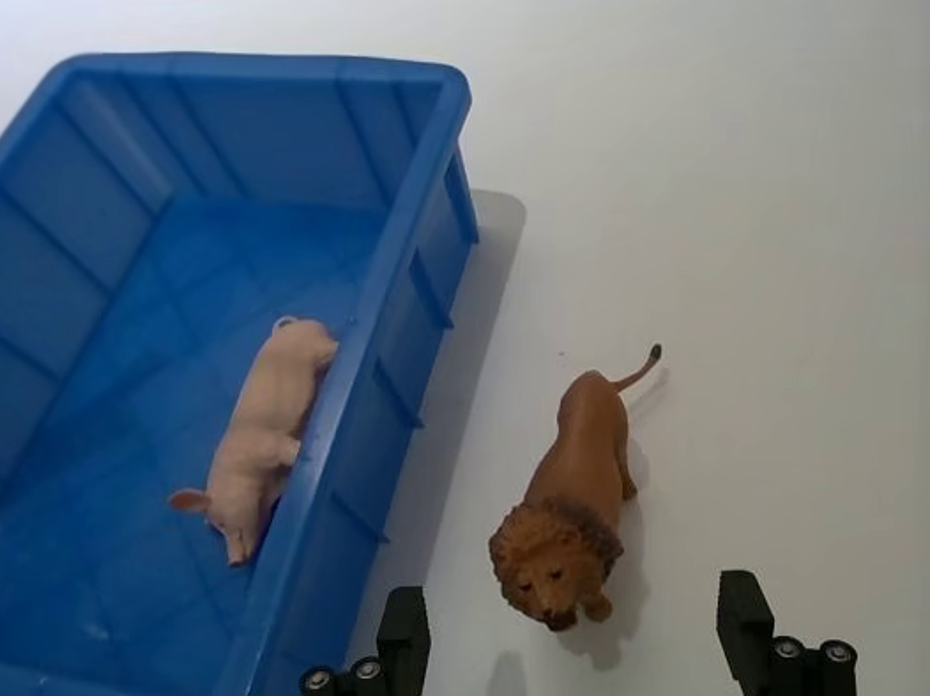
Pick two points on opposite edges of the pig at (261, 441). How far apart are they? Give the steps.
Actual size ≈ 7.9 cm
Opposite edges: (211, 525), (328, 332)
Size in the image = √((328 - 211)² + (525 - 332)²) = 226 px
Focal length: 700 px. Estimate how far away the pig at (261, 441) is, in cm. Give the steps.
Depth = focal length × actual size / size in the image = 700 × 7.9 / 226 = 24.5 cm
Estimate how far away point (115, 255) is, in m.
0.312
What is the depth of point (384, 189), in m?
0.311
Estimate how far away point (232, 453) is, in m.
0.234
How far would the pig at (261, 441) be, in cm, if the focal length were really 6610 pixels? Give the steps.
Depth = focal length × actual size / size in the image = 6610 × 7.9 / 226 = 231.1 cm
